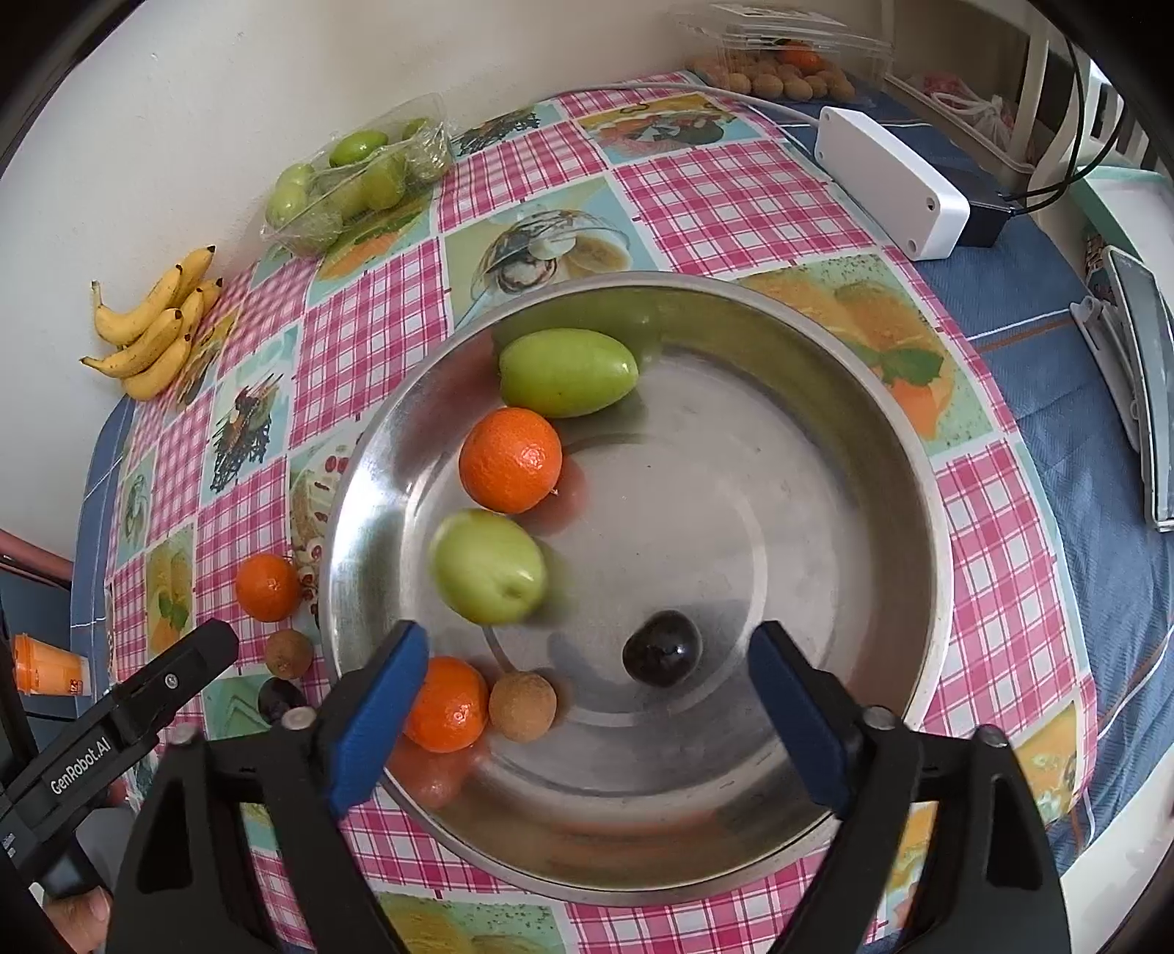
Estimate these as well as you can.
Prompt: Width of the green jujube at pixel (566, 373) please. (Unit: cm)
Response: 3.6 cm

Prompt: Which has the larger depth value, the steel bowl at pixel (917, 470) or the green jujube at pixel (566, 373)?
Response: the green jujube

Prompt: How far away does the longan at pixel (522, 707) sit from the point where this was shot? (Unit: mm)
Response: 144 mm

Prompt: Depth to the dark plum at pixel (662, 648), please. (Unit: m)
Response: 0.136 m

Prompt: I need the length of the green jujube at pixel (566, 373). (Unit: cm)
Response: 5.4 cm

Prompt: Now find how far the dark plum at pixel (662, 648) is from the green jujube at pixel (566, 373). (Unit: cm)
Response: 10.4 cm

